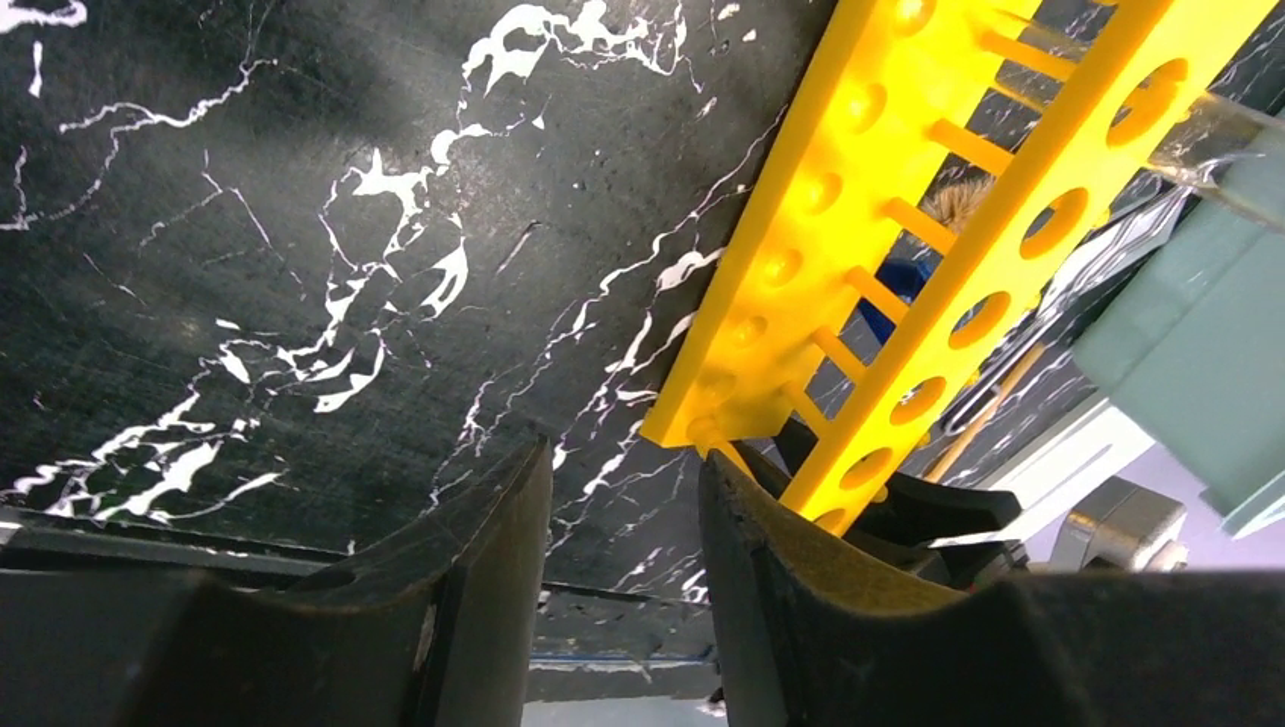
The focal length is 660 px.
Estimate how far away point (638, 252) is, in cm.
23.9
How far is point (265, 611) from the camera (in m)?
0.04
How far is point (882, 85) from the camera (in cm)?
20.3
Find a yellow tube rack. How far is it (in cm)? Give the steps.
Pixel: (908, 59)
Edges: (801, 89), (1042, 285)
Size in the image = sqrt((1042 - 801)**2 + (285 - 89)**2) = 311 px
Real size ~ 9.4 cm
Depth = focal length * real size / size in the image = 660 * 9.4 / 311 = 19.9 cm
